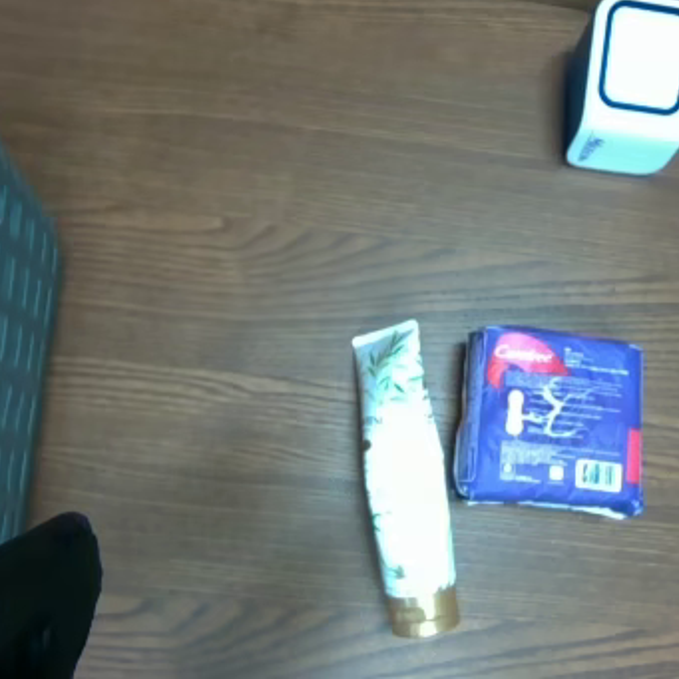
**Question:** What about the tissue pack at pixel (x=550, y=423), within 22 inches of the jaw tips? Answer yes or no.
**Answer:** yes

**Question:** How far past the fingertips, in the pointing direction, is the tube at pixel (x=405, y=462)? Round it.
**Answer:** 28 centimeters

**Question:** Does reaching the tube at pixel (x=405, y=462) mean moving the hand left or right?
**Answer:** left

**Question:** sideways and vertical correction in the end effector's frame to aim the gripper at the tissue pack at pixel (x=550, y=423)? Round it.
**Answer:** 9 centimeters right, 19 centimeters down

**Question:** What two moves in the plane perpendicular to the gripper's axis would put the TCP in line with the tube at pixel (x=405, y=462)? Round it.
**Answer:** 2 centimeters left, 21 centimeters down

